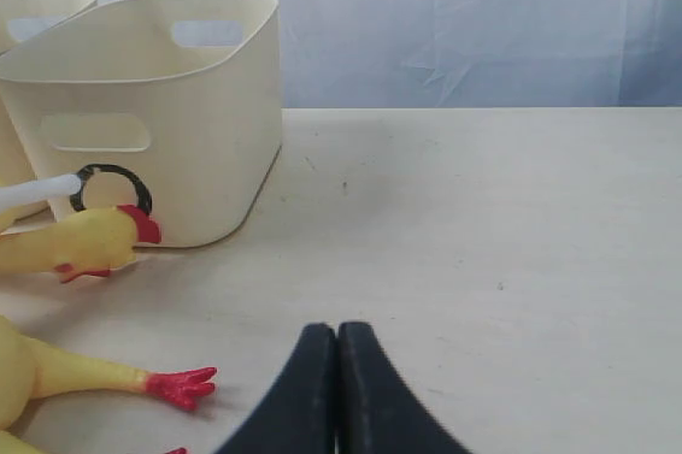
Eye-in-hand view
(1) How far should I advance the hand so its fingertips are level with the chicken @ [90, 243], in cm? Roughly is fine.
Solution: ~27 cm
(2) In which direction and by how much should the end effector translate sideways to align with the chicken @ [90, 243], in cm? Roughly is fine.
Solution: Left by 16 cm
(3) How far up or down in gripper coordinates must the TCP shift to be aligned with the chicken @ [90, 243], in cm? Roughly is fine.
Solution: Down by 9 cm
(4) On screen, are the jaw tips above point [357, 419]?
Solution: Yes
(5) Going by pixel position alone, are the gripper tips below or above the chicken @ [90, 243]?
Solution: Below
